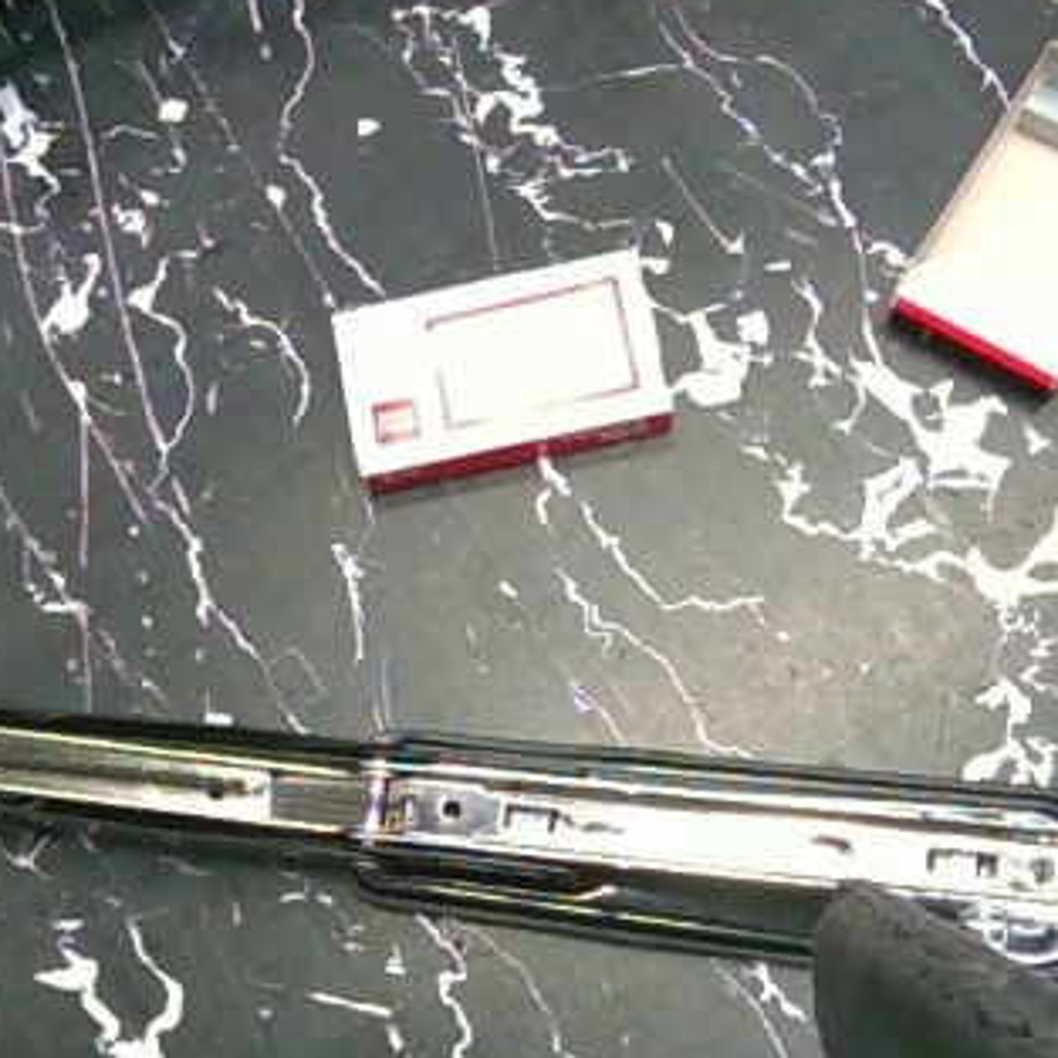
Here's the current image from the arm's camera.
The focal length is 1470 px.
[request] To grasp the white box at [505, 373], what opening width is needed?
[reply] Roughly 4.2 cm.
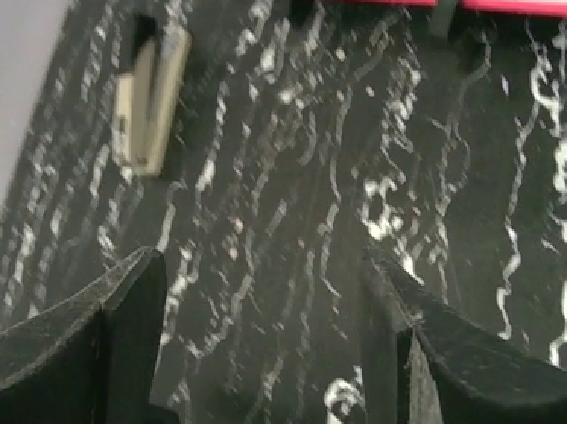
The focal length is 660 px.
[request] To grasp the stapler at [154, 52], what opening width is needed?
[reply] Roughly 5.7 cm.
